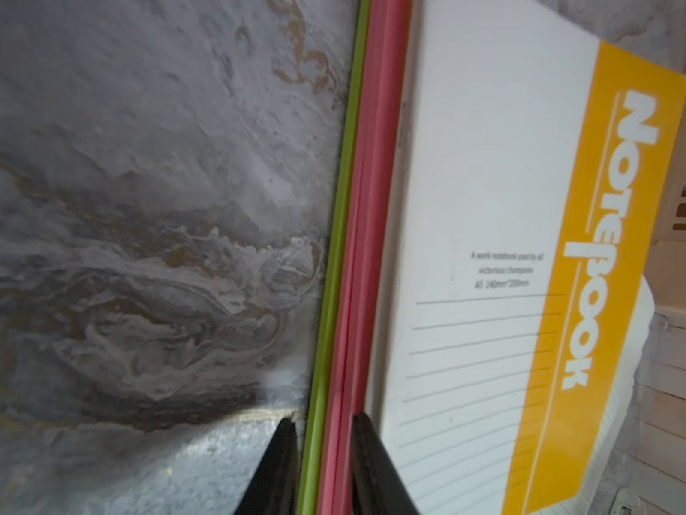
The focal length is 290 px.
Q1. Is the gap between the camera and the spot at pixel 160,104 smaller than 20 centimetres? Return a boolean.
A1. True

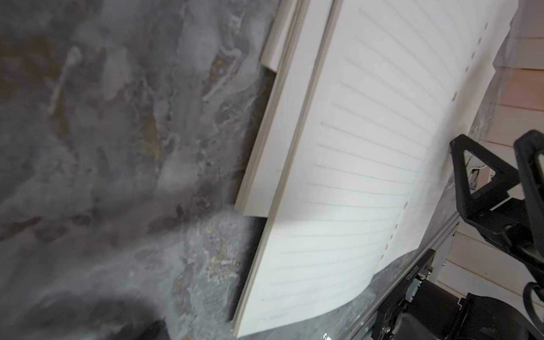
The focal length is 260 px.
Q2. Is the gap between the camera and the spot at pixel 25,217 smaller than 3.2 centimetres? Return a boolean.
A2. False

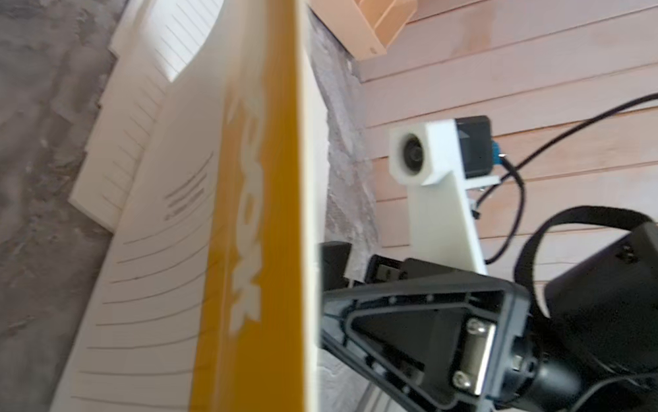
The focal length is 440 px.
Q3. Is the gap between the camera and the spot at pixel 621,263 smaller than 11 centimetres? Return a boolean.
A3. False

